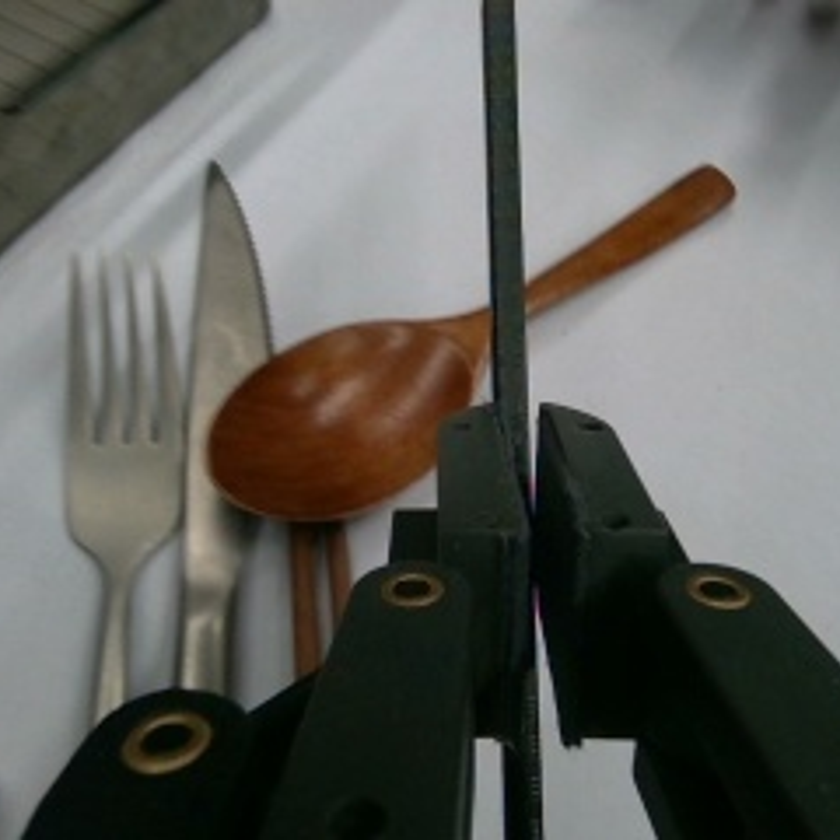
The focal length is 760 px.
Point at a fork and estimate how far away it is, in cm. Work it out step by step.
Location: (124, 435)
Edges: (68, 490), (180, 490)
Size in the image = 180 - 68 = 112 px
Actual size ≈ 2.3 cm
Distance from the camera = focal length * actual size / size in the image = 760 * 2.3 / 112 = 15.6 cm
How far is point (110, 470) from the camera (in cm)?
16.1
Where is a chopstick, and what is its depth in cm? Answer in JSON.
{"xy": [313, 533], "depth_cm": 16.3}
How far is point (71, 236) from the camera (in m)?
0.19
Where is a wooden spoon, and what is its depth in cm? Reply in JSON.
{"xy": [330, 418], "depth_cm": 16.0}
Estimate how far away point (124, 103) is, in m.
0.20
